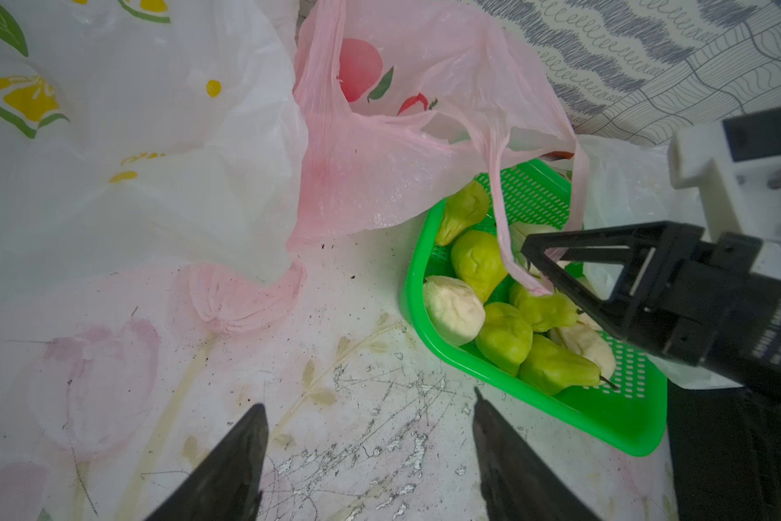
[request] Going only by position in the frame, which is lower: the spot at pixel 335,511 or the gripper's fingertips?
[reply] the spot at pixel 335,511
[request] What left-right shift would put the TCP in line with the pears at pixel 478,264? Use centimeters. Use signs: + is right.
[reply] +12.7
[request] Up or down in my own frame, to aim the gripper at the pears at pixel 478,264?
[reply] down
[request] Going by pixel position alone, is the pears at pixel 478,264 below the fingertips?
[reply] no
